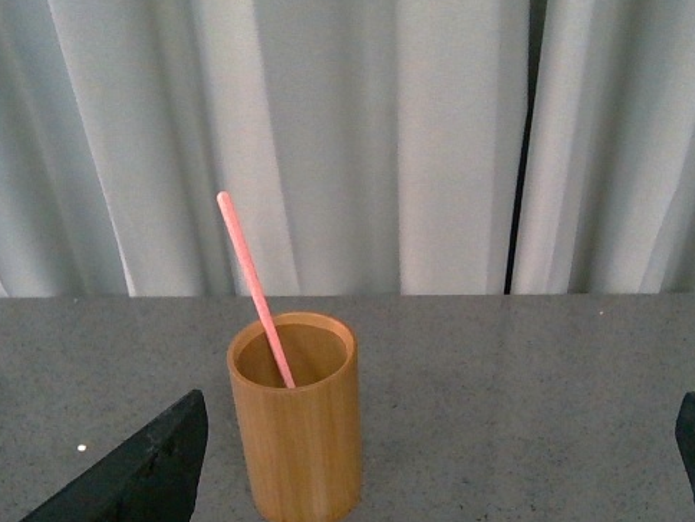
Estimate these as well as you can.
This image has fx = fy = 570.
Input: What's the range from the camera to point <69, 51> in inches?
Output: 20.8 inches
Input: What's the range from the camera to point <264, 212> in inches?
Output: 24.0 inches
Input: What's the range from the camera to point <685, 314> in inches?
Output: 23.2 inches
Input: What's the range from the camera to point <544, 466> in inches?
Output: 16.6 inches
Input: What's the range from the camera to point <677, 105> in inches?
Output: 20.6 inches
